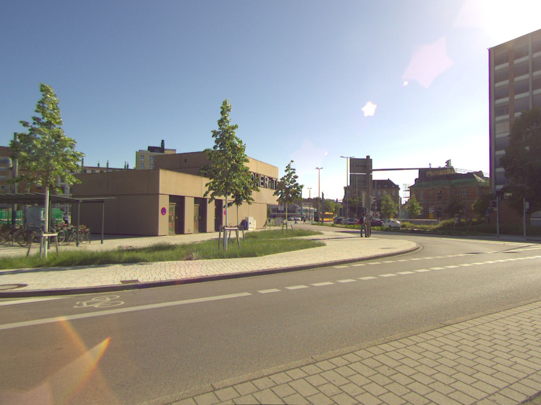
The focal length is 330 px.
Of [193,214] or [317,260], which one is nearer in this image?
[317,260]

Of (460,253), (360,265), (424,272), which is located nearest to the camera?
(424,272)

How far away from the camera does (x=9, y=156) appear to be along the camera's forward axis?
36.1ft

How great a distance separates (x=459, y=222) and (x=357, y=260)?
59033mm

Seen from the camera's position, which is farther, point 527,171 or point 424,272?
point 527,171

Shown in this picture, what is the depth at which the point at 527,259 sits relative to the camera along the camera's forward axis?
10.7 meters

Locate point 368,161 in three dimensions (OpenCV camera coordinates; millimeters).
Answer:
(7852, -3152, 26936)

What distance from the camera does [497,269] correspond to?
8.85 meters

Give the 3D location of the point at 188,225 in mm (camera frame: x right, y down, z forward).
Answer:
(-6506, 1739, 26303)

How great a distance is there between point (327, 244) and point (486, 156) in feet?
245

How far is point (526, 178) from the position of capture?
1814 inches

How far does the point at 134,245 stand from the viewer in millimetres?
16437

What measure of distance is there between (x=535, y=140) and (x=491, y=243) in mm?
35558

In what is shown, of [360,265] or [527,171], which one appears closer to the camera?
[360,265]

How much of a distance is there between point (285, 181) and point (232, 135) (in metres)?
13.7

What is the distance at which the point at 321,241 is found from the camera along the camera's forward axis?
17.8 metres

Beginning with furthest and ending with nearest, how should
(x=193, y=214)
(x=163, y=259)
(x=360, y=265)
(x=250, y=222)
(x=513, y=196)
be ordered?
(x=513, y=196) > (x=250, y=222) > (x=193, y=214) > (x=163, y=259) > (x=360, y=265)

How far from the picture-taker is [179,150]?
33665 mm

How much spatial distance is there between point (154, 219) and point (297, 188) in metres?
11.2

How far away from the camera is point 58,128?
11048 mm

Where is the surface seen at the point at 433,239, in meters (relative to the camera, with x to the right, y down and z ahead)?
(9.98, 2.21, 20.59)

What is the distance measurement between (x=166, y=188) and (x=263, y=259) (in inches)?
613

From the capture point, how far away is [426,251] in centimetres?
1335
